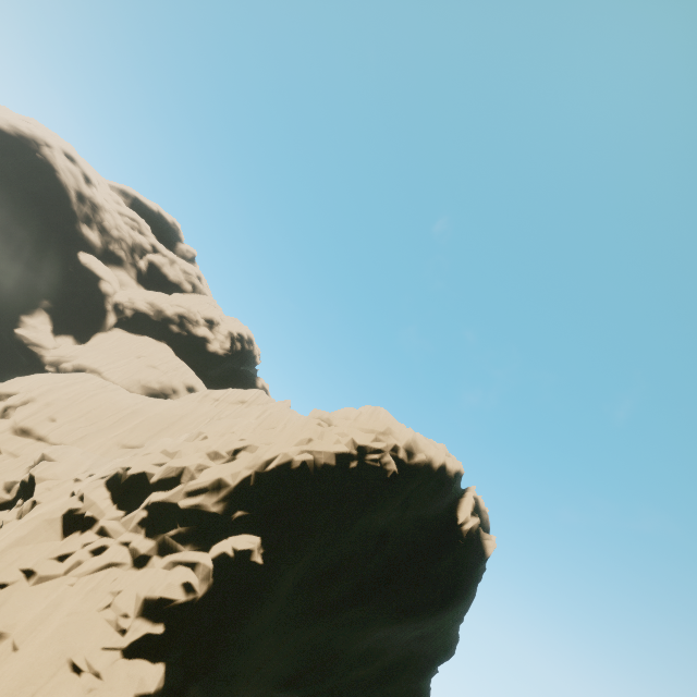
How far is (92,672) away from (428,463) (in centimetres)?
1705

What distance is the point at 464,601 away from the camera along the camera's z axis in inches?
765

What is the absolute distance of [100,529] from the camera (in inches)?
673

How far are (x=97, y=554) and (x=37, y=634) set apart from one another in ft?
12.6

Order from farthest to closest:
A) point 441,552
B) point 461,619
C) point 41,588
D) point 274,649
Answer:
point 461,619
point 441,552
point 274,649
point 41,588

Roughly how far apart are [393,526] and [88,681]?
48.7 ft

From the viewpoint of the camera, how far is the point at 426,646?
21.3 meters

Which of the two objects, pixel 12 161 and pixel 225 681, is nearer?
pixel 225 681

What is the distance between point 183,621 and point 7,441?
20.5 meters

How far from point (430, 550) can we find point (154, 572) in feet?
44.7

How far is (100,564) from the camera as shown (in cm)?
1566

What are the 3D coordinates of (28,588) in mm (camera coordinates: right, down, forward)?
(-13235, 9943, 14430)

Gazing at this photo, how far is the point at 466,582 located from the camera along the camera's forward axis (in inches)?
749

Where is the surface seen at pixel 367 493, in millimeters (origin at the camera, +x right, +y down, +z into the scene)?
(1036, 7900, 18938)

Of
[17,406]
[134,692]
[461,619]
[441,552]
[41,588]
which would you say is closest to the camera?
[134,692]

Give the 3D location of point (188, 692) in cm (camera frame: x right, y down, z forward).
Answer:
(-617, 1329, 1348)

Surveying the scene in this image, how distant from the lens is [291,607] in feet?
54.2

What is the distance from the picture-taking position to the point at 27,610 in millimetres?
13180

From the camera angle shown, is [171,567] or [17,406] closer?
[171,567]

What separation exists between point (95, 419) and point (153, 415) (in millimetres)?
4391

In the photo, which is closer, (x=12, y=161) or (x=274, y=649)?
(x=274, y=649)

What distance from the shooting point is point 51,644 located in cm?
1230

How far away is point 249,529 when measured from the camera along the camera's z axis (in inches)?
627
